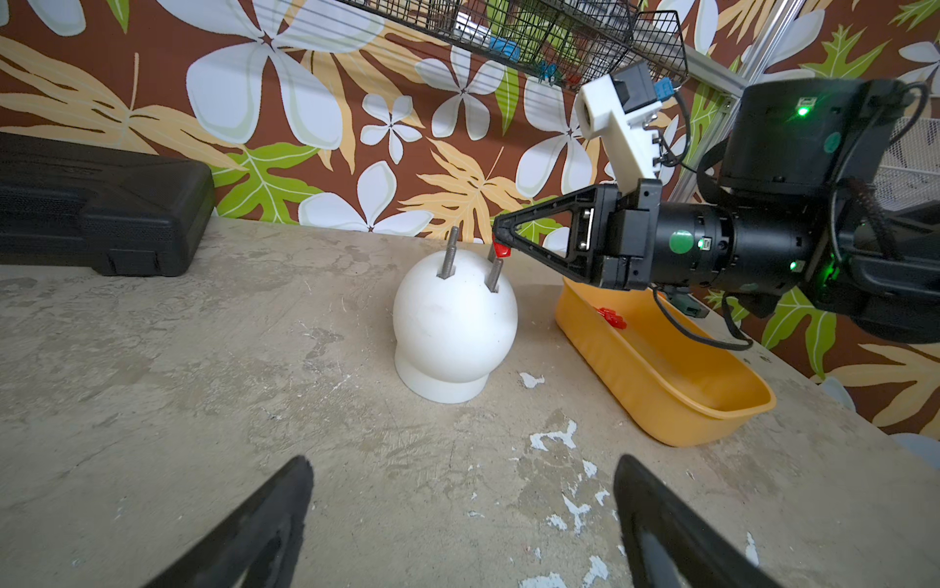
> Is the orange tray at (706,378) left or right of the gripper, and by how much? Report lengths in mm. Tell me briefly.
305 mm to the right.
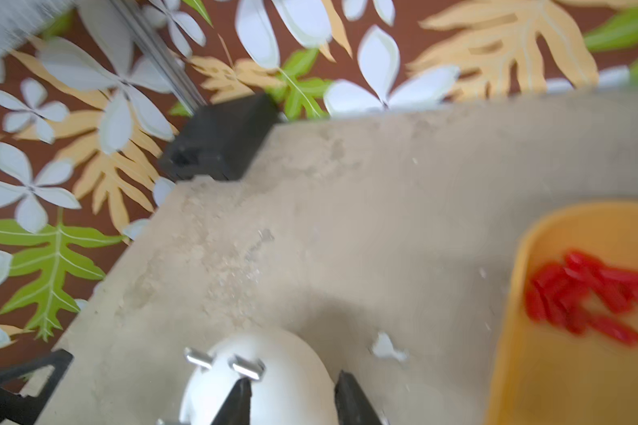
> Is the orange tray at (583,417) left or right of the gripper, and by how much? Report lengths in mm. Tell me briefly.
189 mm to the right.
